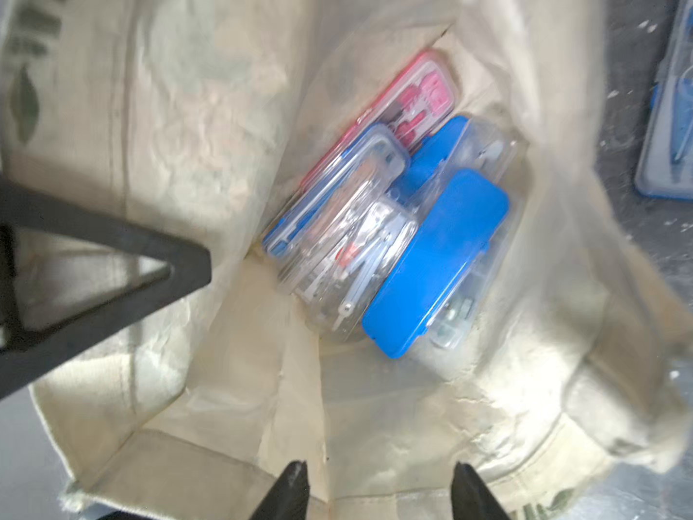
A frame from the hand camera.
Operator: In the image from the wrist camera, what shift lines the gripper up on the pink case seen at (419, 100), in m? Return JSON. Use signs: + is left and down.
Robot: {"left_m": -0.02, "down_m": -0.10}
Operator: Exercise: find the lateral displacement from the fingertips to the blue case seen at (433, 262). [m] Return JSON. Count left as positive.
Robot: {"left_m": -0.03}
Operator: How far must you still advance to be level with the pink case seen at (419, 100), in m? Return JSON.
Robot: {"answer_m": 0.23}
Operator: How much approach distance remains between the fingertips and the blue case seen at (433, 262), in m? Return JSON.
Robot: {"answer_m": 0.17}
